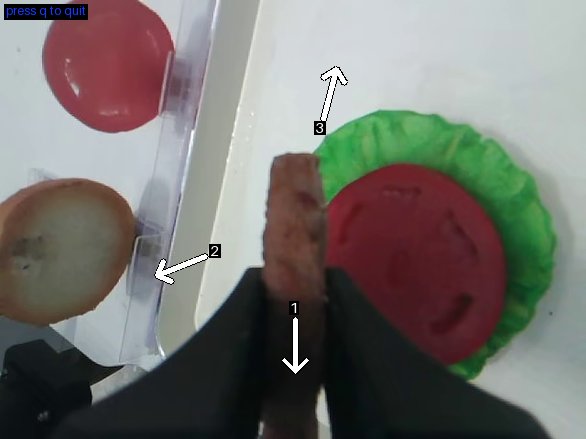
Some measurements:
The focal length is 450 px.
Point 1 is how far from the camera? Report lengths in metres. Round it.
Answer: ~0.10 meters
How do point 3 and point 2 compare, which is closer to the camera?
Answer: Point 3
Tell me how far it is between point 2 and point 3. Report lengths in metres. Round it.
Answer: ~0.18 meters
